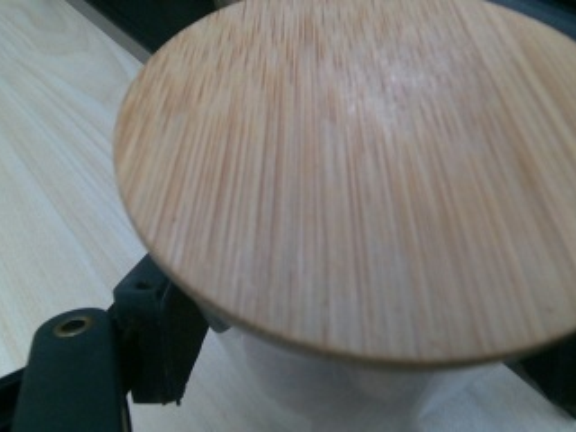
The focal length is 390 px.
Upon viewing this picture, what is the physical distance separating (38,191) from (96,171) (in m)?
0.027

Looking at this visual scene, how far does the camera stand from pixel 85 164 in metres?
0.198

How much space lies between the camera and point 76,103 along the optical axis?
222mm

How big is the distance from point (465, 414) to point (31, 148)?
0.229 m

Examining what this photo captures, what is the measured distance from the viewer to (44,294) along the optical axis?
0.530ft

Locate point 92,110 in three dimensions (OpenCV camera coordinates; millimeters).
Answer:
(-106, -57, 218)

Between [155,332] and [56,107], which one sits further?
[56,107]

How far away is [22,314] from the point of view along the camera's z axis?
0.158 meters

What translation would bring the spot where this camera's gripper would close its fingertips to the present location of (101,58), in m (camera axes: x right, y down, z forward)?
(-0.128, -0.102, 0.131)

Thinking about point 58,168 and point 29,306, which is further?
point 58,168

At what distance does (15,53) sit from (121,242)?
16.8cm

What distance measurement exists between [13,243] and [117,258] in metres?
0.049

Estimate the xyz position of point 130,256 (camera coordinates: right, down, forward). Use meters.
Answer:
(-0.066, 0.017, 0.168)

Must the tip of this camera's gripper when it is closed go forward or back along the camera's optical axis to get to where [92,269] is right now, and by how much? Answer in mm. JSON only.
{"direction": "forward", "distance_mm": 55}

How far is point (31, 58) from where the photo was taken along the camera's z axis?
0.247 m

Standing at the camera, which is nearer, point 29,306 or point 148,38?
point 29,306

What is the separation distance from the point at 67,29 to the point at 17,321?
7.71 inches

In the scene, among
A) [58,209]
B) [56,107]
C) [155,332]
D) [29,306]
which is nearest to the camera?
[155,332]

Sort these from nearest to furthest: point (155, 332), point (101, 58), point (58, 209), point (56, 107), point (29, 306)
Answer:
point (155, 332) → point (29, 306) → point (58, 209) → point (56, 107) → point (101, 58)

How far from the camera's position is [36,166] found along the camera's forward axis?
0.199 meters

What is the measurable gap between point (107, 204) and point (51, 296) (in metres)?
0.045

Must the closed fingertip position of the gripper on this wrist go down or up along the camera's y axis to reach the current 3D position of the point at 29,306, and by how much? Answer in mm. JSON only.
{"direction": "down", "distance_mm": 29}

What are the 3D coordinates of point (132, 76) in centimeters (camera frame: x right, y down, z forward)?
(-9.0, -8.1, 23.2)

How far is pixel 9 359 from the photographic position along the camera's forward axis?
14.9 centimetres

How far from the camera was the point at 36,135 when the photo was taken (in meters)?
0.211

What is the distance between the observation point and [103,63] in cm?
23.9

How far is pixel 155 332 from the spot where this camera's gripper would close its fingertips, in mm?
59
